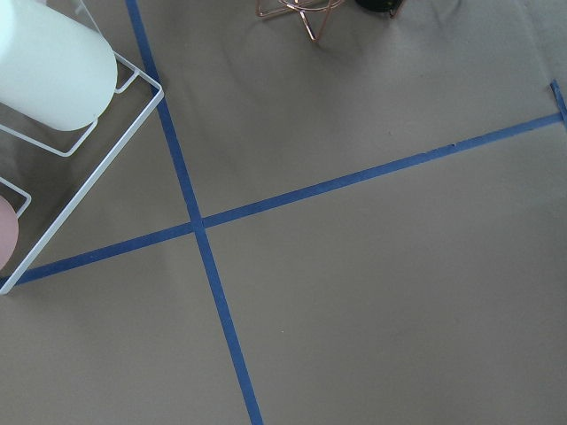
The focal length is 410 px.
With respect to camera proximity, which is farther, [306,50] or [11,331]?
[306,50]

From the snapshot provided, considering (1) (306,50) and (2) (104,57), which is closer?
(2) (104,57)

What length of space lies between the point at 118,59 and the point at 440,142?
325 millimetres

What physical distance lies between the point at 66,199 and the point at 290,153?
20.8 centimetres

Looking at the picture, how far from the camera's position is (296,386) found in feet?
1.23

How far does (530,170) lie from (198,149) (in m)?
0.34

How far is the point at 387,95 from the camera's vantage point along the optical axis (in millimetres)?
418

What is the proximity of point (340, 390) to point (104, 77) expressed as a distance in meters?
0.33

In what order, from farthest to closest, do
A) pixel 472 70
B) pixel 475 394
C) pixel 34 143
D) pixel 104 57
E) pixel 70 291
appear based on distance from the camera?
pixel 472 70
pixel 475 394
pixel 70 291
pixel 34 143
pixel 104 57

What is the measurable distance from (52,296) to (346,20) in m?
0.38

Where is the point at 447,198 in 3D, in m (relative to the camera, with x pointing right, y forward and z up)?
(0.164, 0.413, 0.016)

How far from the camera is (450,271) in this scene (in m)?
0.41

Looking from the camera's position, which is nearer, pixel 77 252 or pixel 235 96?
pixel 77 252

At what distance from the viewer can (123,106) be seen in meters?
0.38

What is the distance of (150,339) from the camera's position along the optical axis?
363mm

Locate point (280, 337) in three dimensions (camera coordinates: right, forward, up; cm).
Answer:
(-0.3, 37.8, -11.3)

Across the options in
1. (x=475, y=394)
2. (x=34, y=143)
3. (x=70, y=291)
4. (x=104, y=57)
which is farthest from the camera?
(x=475, y=394)

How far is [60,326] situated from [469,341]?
0.38 meters

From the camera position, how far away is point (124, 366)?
35.8cm

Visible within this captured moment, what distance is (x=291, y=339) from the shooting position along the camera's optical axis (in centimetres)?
37.9

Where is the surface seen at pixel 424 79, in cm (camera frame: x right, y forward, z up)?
(14.5, 42.5, 14.0)

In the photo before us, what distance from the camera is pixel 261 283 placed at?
381 mm

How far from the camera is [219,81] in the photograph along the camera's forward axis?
398 mm
